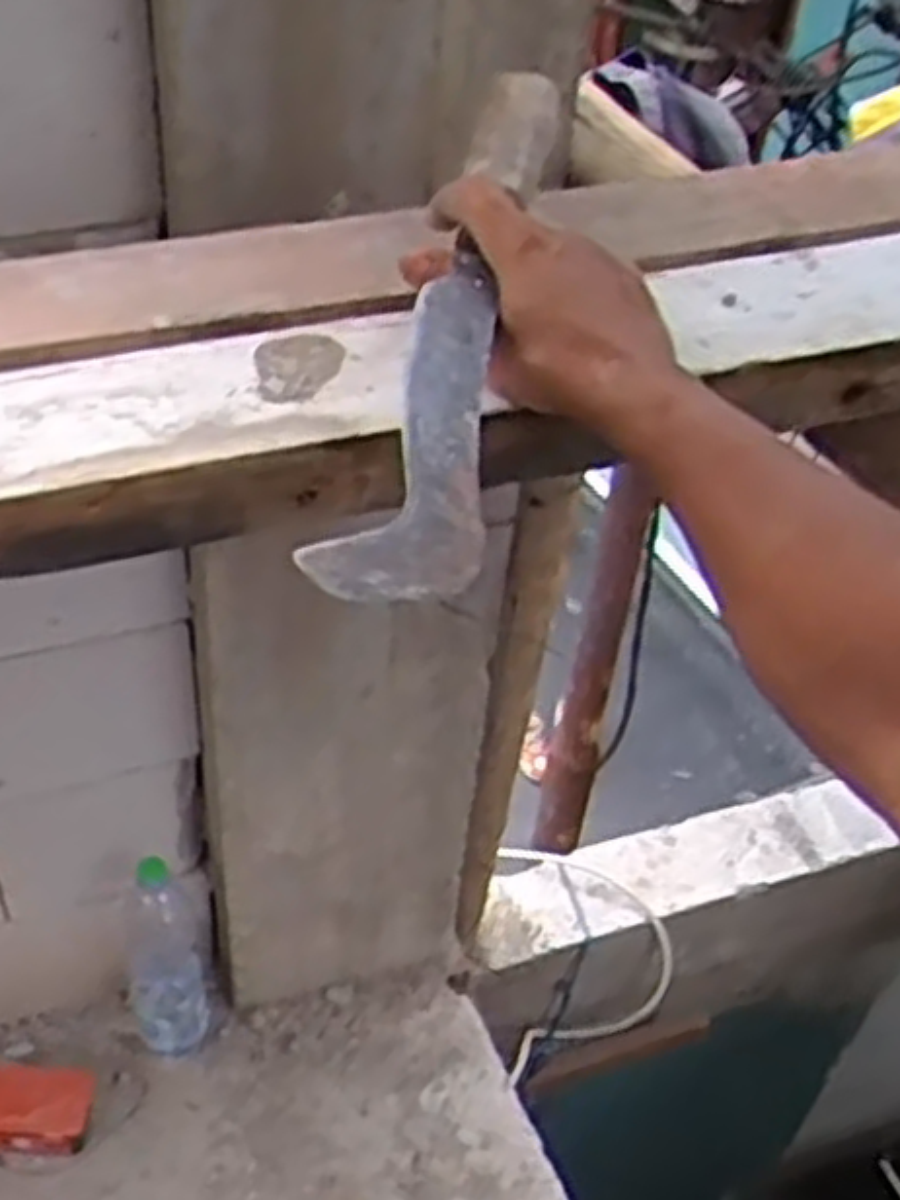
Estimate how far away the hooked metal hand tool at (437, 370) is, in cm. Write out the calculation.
Edges: (559, 92), (343, 601)
Real span parallel to the image plane: about 24.5 cm
Span in pixels = sqrt((559 - 343)^2 + (601 - 92)^2) = 553 px
Focal length: about 1280 px
Distance = focal length * real span / span in pixels = 1280 * 24.5 / 553 = 56.7 cm
